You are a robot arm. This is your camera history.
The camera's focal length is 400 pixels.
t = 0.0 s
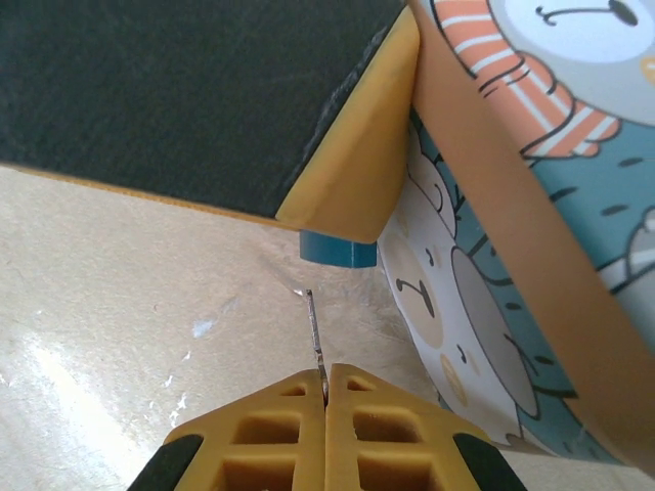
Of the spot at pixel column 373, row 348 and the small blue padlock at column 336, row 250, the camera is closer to the small blue padlock at column 336, row 250.
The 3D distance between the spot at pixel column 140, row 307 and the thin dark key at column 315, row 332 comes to 6 centimeters.
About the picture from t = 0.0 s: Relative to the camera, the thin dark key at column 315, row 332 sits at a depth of 13 centimeters.
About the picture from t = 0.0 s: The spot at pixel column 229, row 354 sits 13 centimeters from the camera.
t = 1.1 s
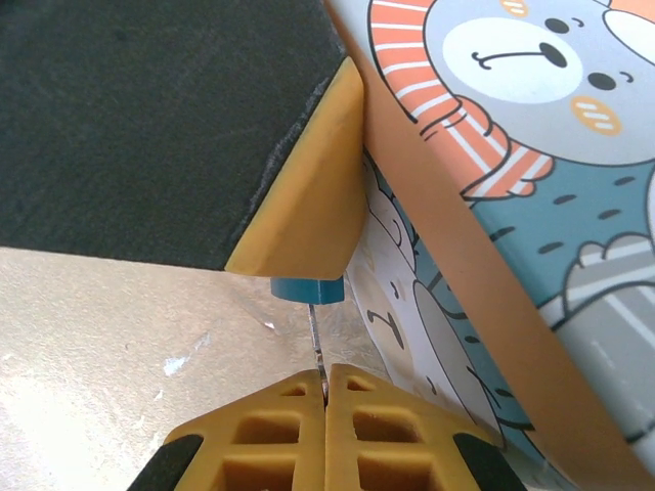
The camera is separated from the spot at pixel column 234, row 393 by 13 centimeters.
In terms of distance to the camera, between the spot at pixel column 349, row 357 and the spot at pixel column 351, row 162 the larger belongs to the spot at pixel column 349, row 357.
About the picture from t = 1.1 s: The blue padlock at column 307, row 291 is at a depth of 8 centimeters.
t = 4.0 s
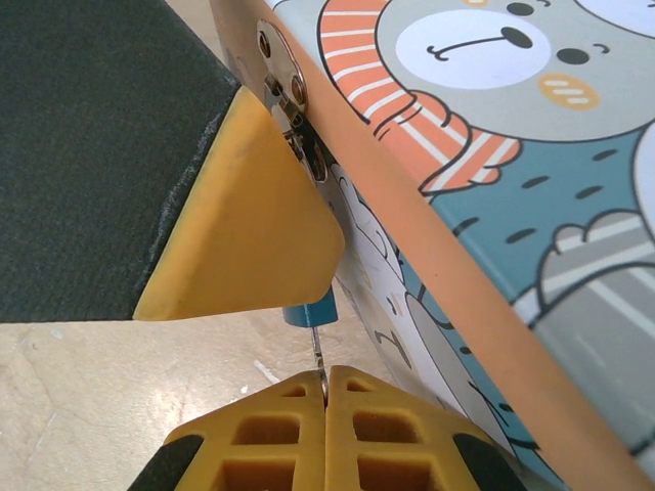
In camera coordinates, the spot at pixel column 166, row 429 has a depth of 16 centimeters.
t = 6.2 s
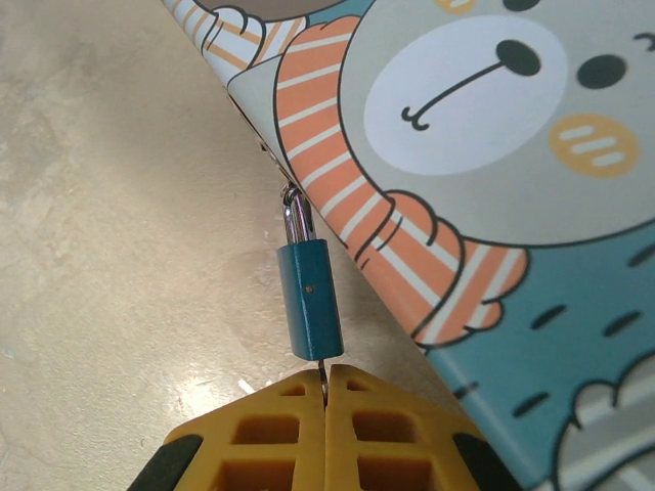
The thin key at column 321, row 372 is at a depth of 9 centimeters.
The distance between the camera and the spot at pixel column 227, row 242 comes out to 14 centimeters.
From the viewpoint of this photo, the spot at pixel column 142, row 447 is 13 centimeters away.
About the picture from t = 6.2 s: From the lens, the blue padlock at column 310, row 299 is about 8 centimeters away.
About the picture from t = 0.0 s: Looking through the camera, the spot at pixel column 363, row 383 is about 8 centimeters away.
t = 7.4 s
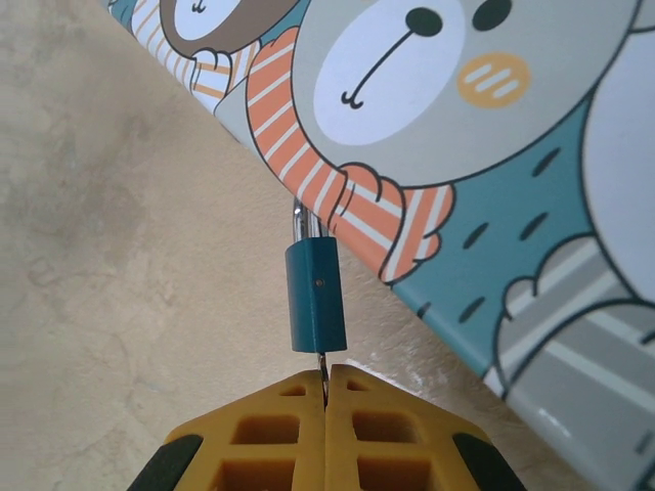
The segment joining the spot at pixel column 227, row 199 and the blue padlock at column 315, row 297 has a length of 10 centimeters.
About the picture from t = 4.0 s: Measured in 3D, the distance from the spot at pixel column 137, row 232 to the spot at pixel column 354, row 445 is 4 centimeters.
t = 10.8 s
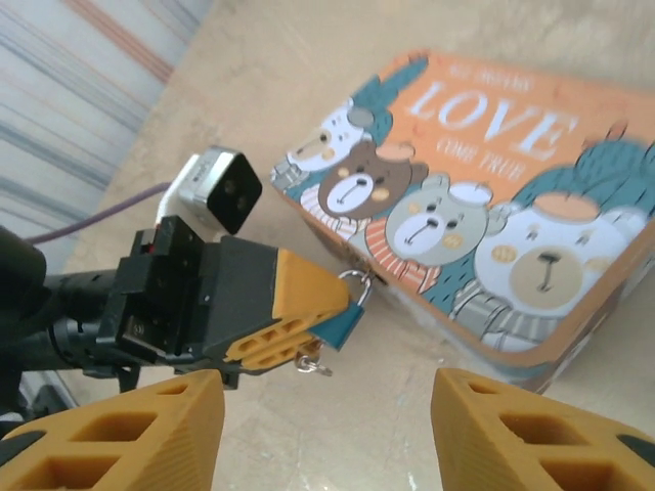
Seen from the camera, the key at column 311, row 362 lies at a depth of 19 centimeters.
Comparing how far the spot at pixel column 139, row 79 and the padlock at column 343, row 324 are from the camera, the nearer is the padlock at column 343, row 324.
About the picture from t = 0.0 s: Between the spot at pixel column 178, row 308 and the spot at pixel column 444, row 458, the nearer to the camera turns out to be the spot at pixel column 444, row 458.
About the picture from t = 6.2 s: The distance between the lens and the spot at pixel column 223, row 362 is 12 centimeters.
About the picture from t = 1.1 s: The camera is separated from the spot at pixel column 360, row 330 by 14 centimeters.
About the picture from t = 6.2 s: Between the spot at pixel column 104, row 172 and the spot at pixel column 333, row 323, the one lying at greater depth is the spot at pixel column 104, row 172.
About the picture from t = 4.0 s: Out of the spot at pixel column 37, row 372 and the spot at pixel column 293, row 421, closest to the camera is the spot at pixel column 293, row 421.
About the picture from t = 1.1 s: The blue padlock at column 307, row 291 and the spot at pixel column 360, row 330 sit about 6 centimeters from each other.
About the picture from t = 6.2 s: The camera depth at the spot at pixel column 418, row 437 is 7 centimeters.
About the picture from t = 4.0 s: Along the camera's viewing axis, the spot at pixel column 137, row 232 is 5 centimeters out.
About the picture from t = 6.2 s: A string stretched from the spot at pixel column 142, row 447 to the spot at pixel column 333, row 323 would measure 9 centimeters.
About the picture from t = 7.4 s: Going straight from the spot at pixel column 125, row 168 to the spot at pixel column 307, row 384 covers 20 centimeters.
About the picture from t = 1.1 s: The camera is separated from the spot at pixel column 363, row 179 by 8 centimeters.
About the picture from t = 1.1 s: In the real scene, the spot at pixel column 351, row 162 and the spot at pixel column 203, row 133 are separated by 3 centimeters, point to point.
